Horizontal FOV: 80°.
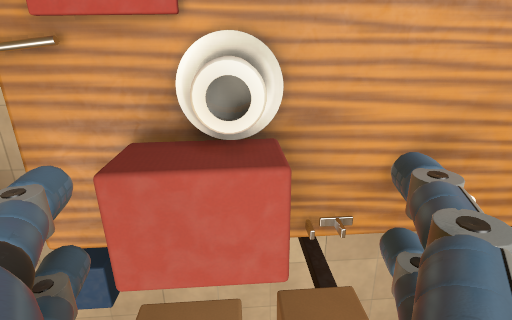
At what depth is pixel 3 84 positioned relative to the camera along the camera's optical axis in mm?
633

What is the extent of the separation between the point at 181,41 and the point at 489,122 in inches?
29.08

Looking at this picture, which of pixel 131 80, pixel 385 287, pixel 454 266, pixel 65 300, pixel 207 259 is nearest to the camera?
pixel 454 266

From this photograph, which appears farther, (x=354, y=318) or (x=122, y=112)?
(x=354, y=318)

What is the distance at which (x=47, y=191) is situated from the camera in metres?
0.106

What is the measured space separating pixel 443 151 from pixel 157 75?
2.288 ft

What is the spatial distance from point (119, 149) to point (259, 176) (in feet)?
1.200

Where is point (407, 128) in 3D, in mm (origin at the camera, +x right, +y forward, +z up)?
(360, 723, 75)

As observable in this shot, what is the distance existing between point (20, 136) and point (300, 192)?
2.138 ft

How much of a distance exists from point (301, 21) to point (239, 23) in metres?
0.128

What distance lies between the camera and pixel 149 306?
83.3cm

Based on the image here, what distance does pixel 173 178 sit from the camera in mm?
514

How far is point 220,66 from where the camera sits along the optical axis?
509 mm

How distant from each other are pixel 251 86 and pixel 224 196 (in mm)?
195

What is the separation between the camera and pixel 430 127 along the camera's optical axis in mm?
725

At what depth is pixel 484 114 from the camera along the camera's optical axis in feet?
2.372

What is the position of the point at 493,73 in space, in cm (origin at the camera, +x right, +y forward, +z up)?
(54.0, 69.1, 19.7)

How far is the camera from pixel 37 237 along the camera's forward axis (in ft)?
0.278

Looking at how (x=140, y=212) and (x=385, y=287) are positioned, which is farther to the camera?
(x=385, y=287)

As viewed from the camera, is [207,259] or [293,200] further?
[293,200]

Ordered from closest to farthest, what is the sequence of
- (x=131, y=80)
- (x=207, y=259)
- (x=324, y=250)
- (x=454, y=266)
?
(x=454, y=266) < (x=207, y=259) < (x=131, y=80) < (x=324, y=250)

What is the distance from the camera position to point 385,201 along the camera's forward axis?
2.579ft

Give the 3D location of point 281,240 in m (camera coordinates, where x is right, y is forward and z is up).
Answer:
(0.048, 0.569, -0.151)
